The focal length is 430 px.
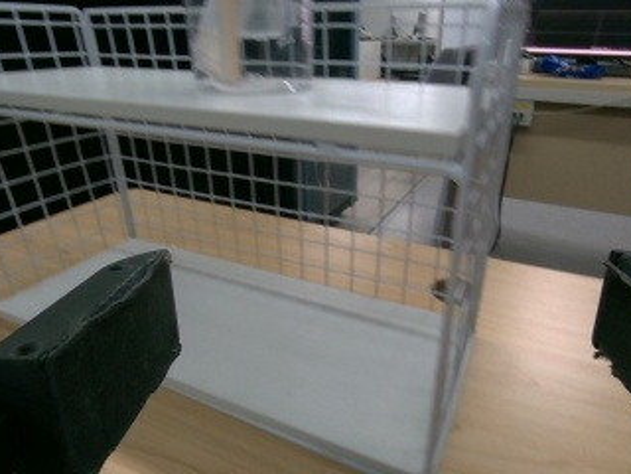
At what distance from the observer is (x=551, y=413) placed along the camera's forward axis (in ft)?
0.949

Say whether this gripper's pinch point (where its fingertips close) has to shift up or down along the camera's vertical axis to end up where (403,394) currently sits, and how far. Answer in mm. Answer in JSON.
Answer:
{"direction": "down", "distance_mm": 101}

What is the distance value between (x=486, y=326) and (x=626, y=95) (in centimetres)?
128.9

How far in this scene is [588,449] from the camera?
26.3 centimetres

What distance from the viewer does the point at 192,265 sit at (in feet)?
1.483

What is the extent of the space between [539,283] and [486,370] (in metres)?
0.156

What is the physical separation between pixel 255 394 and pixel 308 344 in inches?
2.38

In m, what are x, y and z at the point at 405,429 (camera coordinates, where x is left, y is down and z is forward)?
(-0.057, 0.121, 0.266)

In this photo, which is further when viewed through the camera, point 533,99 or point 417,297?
point 533,99

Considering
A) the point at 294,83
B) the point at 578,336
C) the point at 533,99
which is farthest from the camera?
the point at 533,99

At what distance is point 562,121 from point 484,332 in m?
1.292

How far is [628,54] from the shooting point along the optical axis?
4.977ft

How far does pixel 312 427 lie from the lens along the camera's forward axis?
0.894 ft

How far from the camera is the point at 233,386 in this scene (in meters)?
0.308

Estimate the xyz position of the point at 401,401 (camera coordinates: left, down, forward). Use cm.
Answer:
(-5.8, 11.1, 28.5)

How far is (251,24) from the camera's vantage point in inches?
9.23

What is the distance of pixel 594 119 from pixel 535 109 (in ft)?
0.605

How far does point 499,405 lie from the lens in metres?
0.298

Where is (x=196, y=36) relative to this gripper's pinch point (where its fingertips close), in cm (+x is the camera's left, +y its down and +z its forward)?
(8.4, -11.9, 13.3)

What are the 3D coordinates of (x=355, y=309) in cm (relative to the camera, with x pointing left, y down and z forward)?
(-3.6, 6.4, 37.8)

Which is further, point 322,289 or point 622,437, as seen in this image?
point 322,289

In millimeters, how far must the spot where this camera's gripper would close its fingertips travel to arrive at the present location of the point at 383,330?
253

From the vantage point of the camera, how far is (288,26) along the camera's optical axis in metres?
0.238

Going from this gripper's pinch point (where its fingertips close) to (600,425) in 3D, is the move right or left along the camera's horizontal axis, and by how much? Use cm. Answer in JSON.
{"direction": "right", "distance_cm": 17.8}

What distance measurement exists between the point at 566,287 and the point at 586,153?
3.928 feet

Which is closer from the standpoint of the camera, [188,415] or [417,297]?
[188,415]

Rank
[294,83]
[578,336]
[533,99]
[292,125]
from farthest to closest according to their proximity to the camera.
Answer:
1. [533,99]
2. [578,336]
3. [294,83]
4. [292,125]
